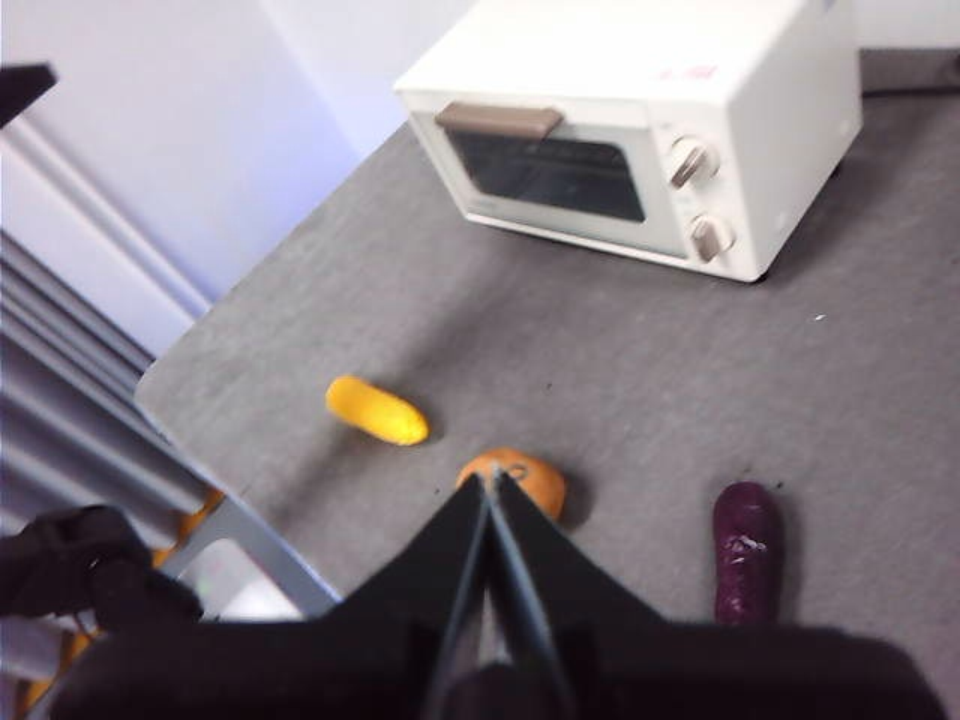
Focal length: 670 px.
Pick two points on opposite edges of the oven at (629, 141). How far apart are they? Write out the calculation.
True size ≈ 41.8 cm
Endpoints: (419, 141), (852, 141)
Size in the image = 852 - 419 = 433 px
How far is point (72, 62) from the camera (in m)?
1.260
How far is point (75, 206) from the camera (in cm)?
132.9
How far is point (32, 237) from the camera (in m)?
1.334
